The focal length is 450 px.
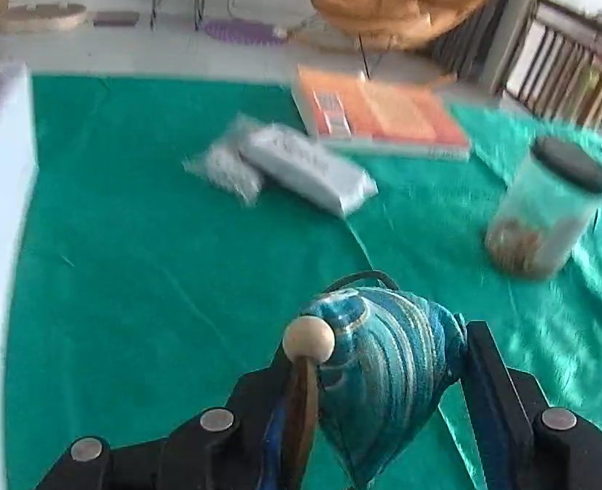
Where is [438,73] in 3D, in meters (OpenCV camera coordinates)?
(0.808, -1.042, 2.496)

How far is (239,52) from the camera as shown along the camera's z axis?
2136 millimetres

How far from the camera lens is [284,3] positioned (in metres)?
2.519

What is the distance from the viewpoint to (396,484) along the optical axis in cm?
22.4

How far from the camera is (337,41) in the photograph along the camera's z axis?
7.752 feet

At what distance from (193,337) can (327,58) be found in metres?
2.260

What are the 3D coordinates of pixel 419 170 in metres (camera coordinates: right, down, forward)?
(0.133, -0.084, 0.493)

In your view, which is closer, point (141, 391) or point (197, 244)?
point (141, 391)

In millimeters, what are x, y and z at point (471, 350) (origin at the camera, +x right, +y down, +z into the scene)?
(40, 26, 99)

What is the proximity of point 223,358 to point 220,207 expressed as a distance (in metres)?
0.150

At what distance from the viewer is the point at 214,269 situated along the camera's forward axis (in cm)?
32.7

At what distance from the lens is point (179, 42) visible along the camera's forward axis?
211.8 centimetres

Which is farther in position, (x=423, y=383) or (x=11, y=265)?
(x=11, y=265)

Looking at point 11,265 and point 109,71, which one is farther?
point 109,71

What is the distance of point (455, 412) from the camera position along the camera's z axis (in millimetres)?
265

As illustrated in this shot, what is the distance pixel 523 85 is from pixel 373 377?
2721 millimetres

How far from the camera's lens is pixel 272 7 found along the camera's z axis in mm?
2520

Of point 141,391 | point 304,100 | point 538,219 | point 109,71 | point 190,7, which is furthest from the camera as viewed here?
point 190,7

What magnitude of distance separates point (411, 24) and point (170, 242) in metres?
1.784

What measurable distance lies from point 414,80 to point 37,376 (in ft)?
7.877

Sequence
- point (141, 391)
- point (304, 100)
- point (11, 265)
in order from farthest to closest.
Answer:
point (304, 100)
point (11, 265)
point (141, 391)

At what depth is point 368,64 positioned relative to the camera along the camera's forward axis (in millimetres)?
2312

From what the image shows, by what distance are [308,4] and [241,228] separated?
8.685ft
